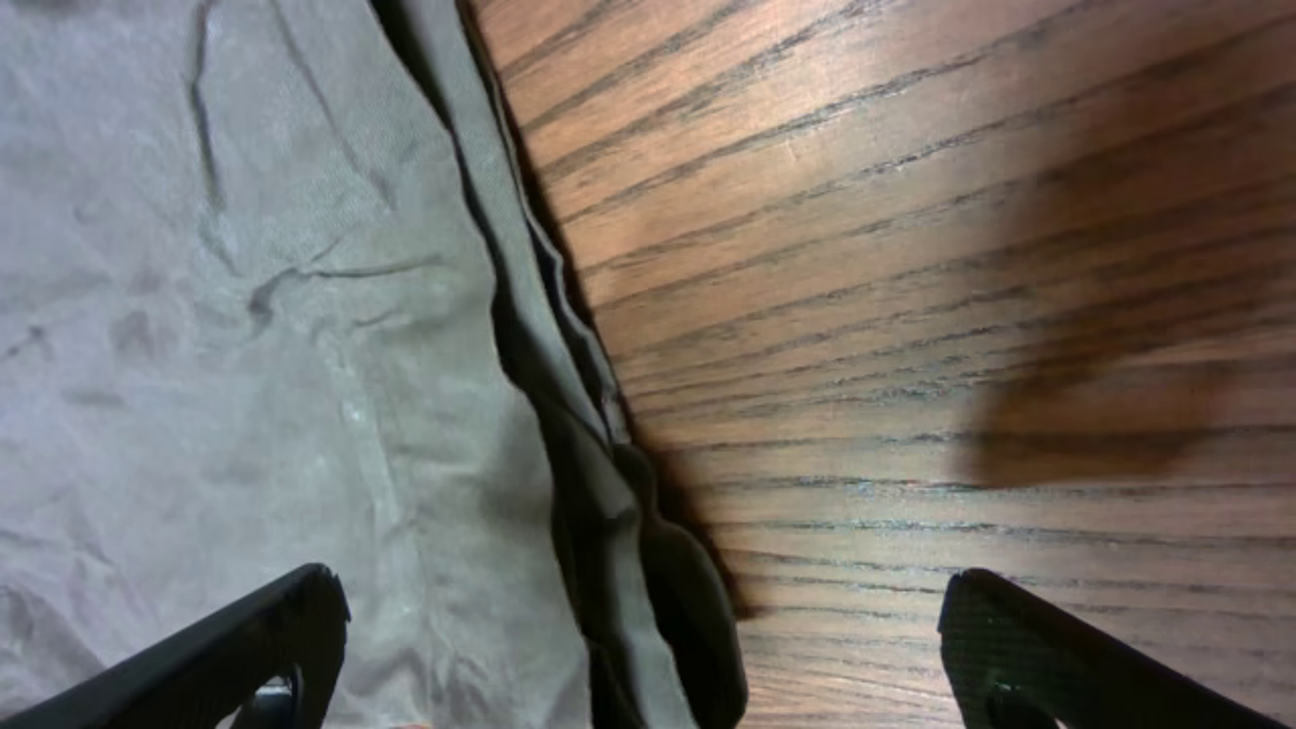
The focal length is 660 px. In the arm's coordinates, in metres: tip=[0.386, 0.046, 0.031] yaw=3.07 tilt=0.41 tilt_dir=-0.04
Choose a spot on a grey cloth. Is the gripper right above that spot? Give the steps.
Grey cloth: at (294, 335)
Going straight down, the gripper lands at: (726, 458)
Offset right in the picture ≈ -0.100 m
Offset up in the picture ≈ 0.013 m
Picture right, in the arm's axes = (cos(yaw), sin(yaw)) = (cos(3.07), sin(3.07)) = (-0.997, 0.072)
Picture up, in the arm's axes = (-sin(yaw), cos(yaw)) = (-0.072, -0.997)
Move = offset right × picture right + offset up × picture up = -0.100 × (-0.997, 0.072) + 0.013 × (-0.072, -0.997) = (0.099, -0.020) m
Target = tip + move = (0.386, 0.046) + (0.099, -0.020) = (0.485, 0.026) m
Length of the move = √(0.099² + (-0.020)²) = 0.101 m
Lined up (within 0.02 m)? 0.101 ≥ 0.02, so no
